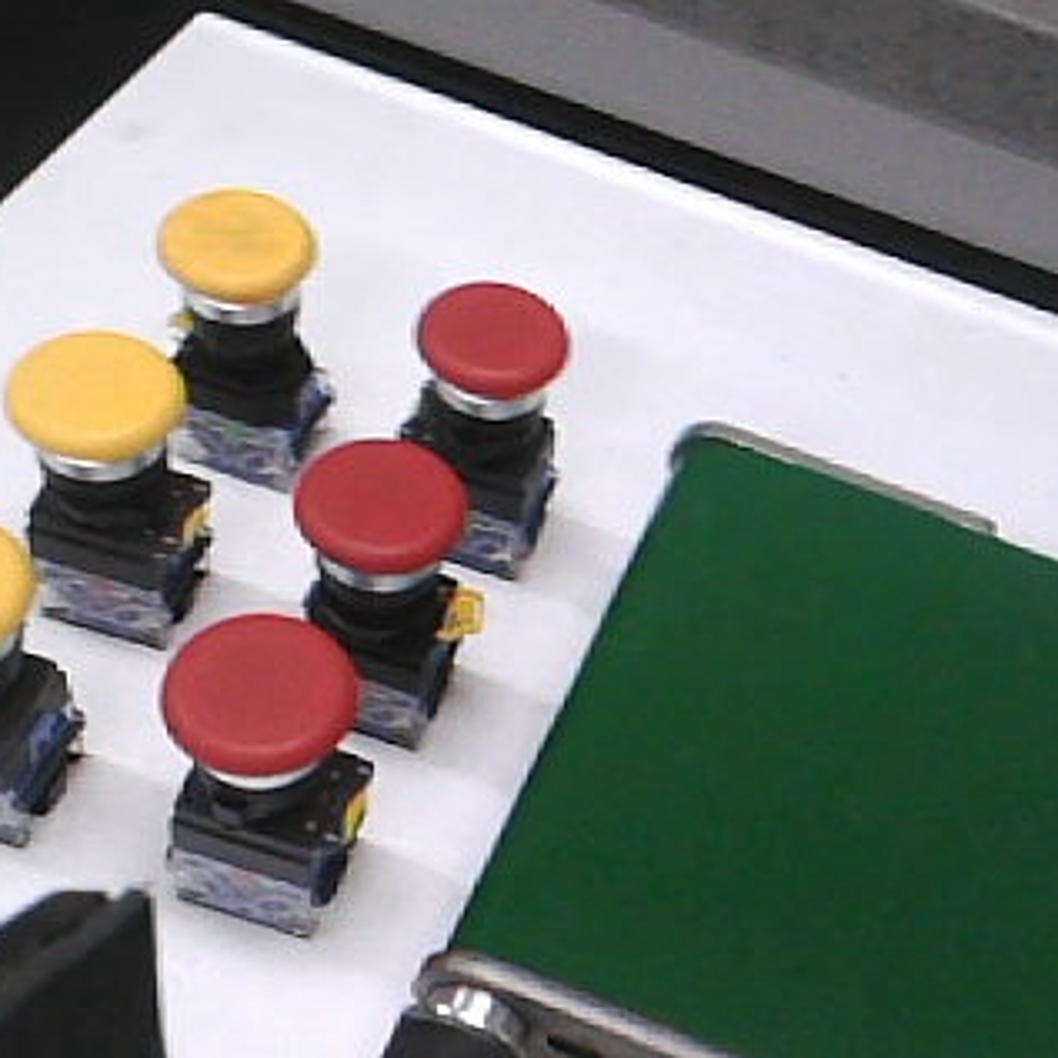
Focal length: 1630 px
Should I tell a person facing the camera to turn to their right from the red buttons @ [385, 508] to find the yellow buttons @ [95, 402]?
Yes.

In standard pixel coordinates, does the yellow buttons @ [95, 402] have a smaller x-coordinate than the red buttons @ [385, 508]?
Yes.

